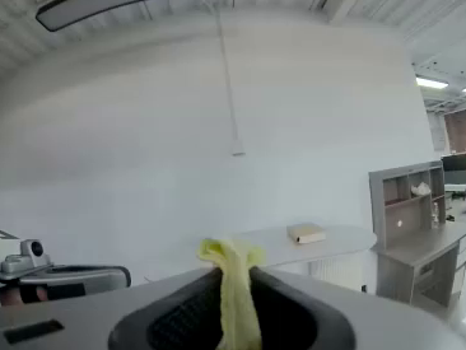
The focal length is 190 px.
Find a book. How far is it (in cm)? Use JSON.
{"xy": [307, 234], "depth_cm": 90.4}
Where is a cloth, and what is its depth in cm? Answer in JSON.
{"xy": [233, 304], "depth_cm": 8.4}
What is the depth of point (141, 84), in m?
1.258
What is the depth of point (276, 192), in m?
1.291
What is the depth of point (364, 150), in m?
1.353
